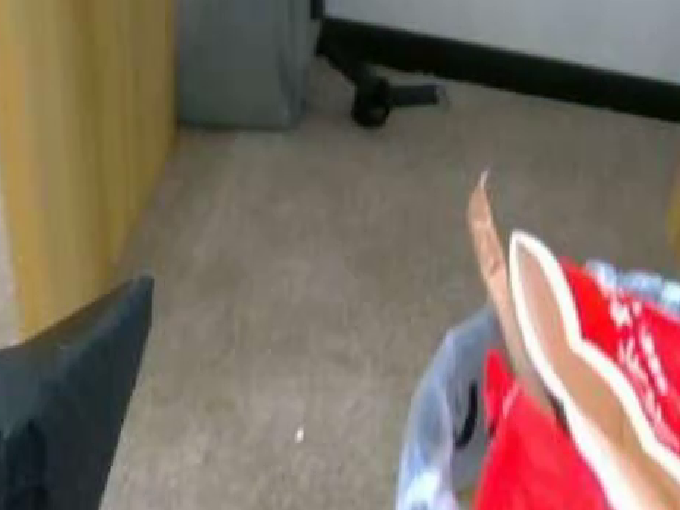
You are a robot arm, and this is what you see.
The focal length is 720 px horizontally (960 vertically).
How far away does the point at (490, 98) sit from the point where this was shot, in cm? 112.5 cm.
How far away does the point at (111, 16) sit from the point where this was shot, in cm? 67.8 cm.
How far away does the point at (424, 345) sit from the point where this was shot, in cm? 71.7 cm.
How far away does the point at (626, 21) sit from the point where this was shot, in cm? 109.1 cm.
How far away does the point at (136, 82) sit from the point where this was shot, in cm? 76.5 cm.
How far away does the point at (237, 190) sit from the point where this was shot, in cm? 87.0 cm.
